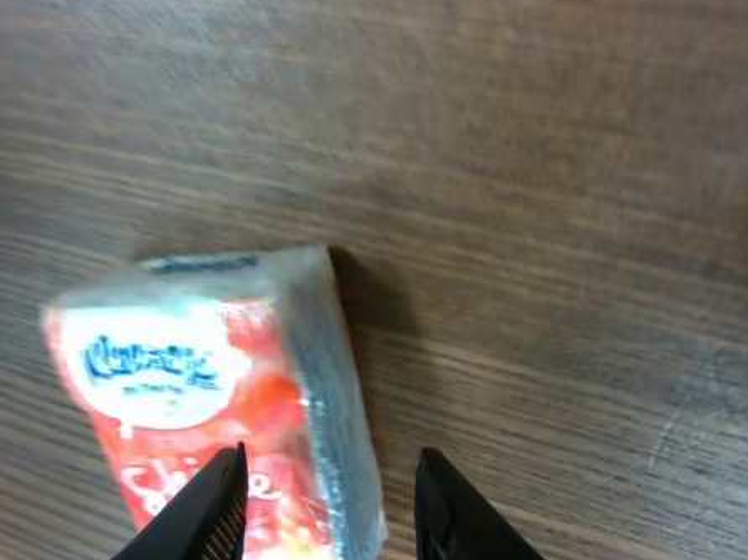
Q1. What's the forward offset of the orange Kleenex tissue pack from the fingertips along the tool axis? I need it in centimetres. A rough figure will do. Say it as you would aloud.
A1. One centimetre.

Q2. Calculate the tool-frame translation, excluding approach, that aligns the gripper with the orange Kleenex tissue pack. I need it in centimetres. A rough figure will do. Say it as you would aloud.
A2. Two centimetres to the left / two centimetres up.

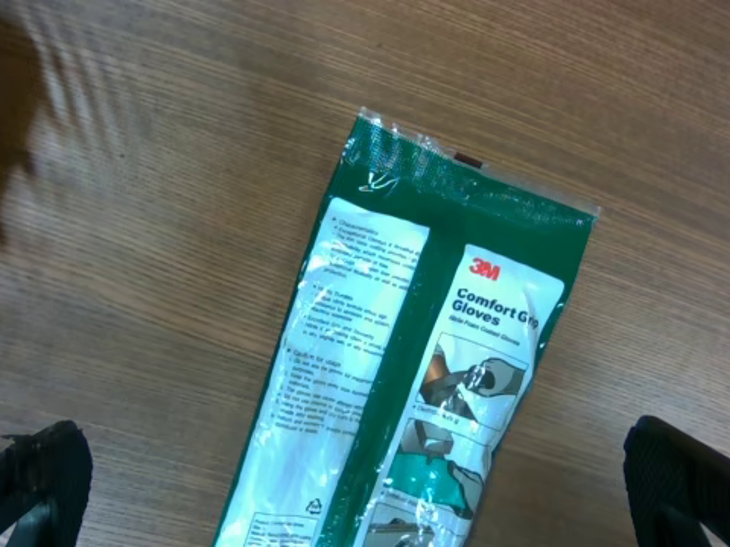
Q3. What's the forward offset of the long green glove package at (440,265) from the fingertips along the tool axis? I need it in centimetres. A rough figure will do. Say it as you would aloud.
A3. Fifteen centimetres.

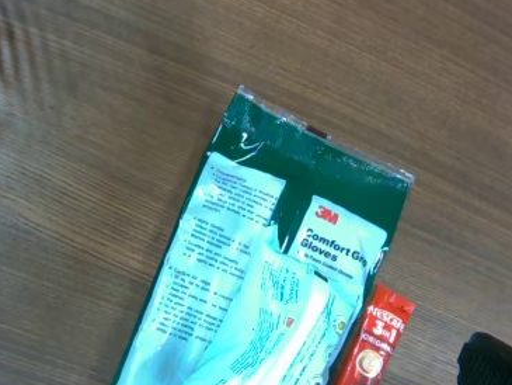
Q4. What's the forward offset of the red Nescafe stick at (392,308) from the fingertips along the tool axis? I need it in centimetres. A rough figure will do. Say it as you would aloud.
A4. Seventeen centimetres.

